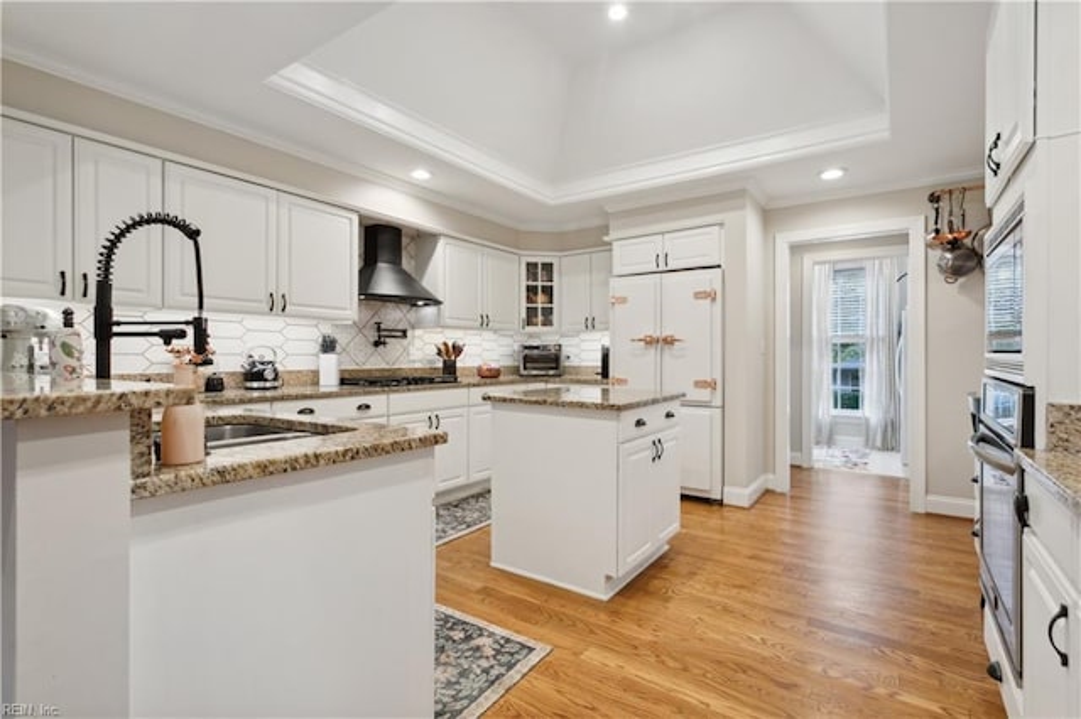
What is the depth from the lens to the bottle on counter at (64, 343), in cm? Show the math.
Opposite edges: (66, 307), (66, 390)
Real size across the view ≈ 15.1 cm
Size in the image = 390 − 307 = 83 px
Focal length ≈ 520 px
Distance from the camera = focal length × real size ÷ size in the image = 520 × 15.1 ÷ 83 = 94.6 cm
